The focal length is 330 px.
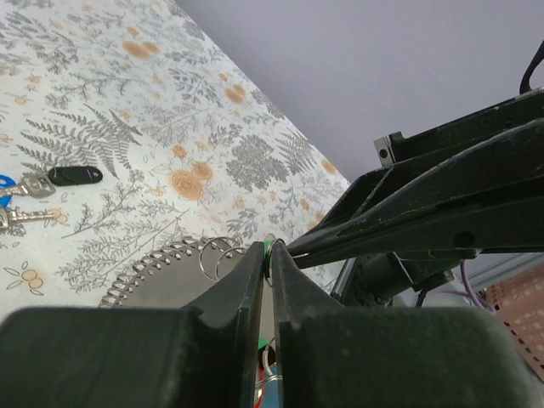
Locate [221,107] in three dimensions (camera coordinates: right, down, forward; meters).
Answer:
(-0.090, -0.173, 0.567)

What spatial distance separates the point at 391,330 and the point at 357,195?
16.9cm

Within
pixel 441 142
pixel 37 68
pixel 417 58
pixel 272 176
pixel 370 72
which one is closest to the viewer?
pixel 441 142

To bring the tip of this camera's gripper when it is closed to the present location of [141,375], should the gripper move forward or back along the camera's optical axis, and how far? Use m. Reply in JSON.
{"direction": "back", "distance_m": 0.113}

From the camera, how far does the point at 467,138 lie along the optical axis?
0.158 metres

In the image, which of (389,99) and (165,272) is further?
(389,99)

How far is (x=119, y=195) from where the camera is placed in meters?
0.337

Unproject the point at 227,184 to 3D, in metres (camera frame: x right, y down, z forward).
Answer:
(-0.064, -0.032, 0.455)

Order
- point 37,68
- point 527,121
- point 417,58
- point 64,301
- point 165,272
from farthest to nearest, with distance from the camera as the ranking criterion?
point 417,58
point 37,68
point 165,272
point 64,301
point 527,121

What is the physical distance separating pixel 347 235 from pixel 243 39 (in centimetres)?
70.9

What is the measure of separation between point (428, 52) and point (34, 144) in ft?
2.111

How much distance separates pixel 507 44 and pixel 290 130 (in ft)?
1.340

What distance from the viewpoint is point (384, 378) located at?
0.103 ft

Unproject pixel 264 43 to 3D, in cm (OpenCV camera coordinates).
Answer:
(-2.0, -36.2, 72.4)

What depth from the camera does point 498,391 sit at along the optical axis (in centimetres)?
3.0

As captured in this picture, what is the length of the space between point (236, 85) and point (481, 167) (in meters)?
0.585

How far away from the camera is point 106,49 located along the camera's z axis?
0.466m

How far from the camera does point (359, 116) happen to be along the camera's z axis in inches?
27.85

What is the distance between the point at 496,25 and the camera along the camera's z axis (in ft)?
1.840

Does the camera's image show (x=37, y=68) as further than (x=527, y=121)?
Yes

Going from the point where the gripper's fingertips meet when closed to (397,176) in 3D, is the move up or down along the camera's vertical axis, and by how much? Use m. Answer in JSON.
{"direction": "up", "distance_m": 0.036}

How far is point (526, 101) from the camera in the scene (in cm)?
13.5

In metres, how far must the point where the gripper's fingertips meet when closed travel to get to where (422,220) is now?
0.072

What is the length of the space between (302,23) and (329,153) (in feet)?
0.913

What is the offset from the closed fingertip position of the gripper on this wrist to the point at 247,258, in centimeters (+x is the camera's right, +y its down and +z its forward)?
(-0.6, 0.0, -2.8)

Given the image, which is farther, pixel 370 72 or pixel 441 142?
pixel 370 72

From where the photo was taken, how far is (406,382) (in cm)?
3.0
